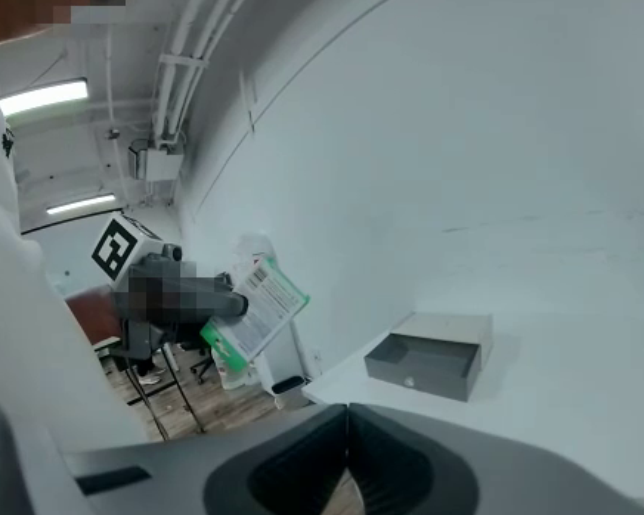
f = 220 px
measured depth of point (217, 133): 77.4 in.
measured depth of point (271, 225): 59.0 in.
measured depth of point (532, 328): 16.4 in.
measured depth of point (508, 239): 21.3 in.
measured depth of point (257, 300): 9.4 in.
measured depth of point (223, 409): 55.6 in.
